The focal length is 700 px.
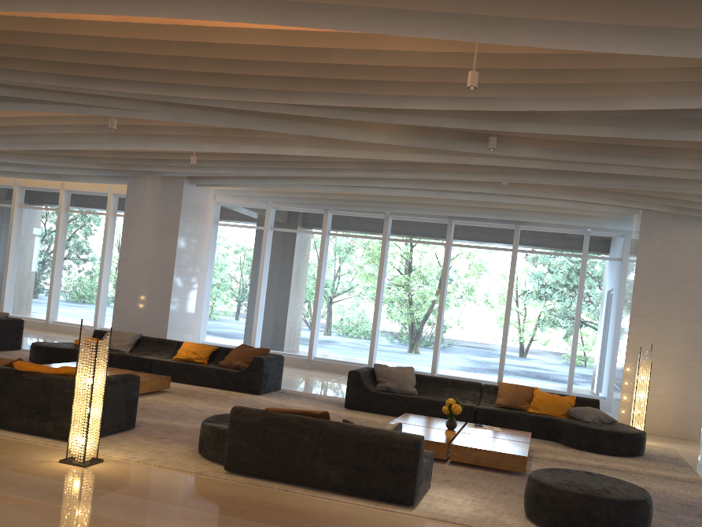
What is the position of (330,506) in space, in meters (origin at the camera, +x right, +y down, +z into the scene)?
(-0.16, 1.88, 5.32)

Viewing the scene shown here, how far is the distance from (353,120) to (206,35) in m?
2.12

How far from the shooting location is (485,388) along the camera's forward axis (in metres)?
10.2

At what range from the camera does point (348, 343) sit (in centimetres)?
1529

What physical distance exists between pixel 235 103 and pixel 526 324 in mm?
8750

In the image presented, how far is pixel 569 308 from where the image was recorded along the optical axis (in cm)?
1406

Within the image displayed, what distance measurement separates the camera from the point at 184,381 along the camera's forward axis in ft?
35.4

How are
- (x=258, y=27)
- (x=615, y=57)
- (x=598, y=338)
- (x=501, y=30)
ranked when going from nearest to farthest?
(x=501, y=30)
(x=615, y=57)
(x=258, y=27)
(x=598, y=338)

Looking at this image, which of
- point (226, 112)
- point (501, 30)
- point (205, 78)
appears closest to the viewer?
point (501, 30)

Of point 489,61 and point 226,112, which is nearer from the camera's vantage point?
point 489,61

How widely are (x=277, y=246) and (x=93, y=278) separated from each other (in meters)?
4.88

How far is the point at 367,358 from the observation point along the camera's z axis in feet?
49.7

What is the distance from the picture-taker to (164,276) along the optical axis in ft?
44.8

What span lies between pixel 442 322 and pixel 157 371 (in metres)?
6.27

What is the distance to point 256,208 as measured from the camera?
53.0ft

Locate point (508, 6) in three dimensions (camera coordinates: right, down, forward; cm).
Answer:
(104, -169, 470)

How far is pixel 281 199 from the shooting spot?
613 inches

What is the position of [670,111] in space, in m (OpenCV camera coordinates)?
(3.04, -1.44, 6.68)

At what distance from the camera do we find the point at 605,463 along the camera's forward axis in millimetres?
8121

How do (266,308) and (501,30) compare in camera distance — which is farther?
(266,308)

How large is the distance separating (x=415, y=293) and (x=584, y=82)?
923 centimetres

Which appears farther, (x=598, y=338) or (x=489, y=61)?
(x=598, y=338)

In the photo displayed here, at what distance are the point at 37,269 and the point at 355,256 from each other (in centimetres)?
830
